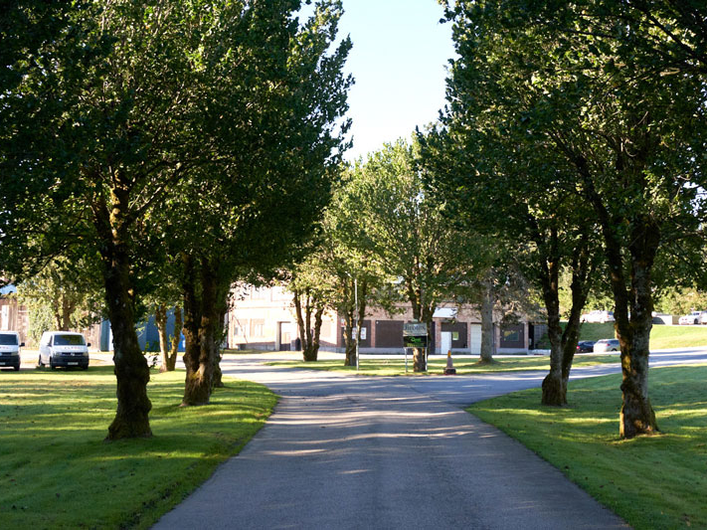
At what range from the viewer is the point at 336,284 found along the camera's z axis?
5200 centimetres

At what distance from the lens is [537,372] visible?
46073 millimetres

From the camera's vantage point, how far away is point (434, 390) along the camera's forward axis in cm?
3210

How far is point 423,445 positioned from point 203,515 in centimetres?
682

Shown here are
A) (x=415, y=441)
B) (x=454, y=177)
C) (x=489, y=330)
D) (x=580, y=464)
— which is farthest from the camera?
(x=489, y=330)

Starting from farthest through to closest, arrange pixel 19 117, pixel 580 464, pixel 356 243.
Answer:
pixel 356 243, pixel 580 464, pixel 19 117

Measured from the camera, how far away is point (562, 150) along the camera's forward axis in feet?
52.9

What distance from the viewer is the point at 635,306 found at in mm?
16400

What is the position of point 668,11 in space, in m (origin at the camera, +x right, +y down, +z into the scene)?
(4.46, -3.59, 10.22)

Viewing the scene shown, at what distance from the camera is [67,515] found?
9.12 m

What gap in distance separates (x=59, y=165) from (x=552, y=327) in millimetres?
17439

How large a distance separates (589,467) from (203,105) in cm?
1060

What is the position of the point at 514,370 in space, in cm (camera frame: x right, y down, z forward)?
(1077, 705, 4853)

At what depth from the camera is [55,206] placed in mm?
14778

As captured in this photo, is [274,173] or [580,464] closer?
[580,464]

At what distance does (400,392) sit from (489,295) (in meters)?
23.8

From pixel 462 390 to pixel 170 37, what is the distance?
2125 cm

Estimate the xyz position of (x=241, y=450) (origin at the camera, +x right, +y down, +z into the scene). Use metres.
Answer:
(-2.24, 3.71, 14.58)

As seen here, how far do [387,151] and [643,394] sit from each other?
32.2m

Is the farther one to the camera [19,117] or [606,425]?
[606,425]

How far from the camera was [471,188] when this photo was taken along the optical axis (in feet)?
59.8

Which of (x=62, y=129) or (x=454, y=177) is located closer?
(x=62, y=129)

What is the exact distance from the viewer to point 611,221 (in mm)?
16147
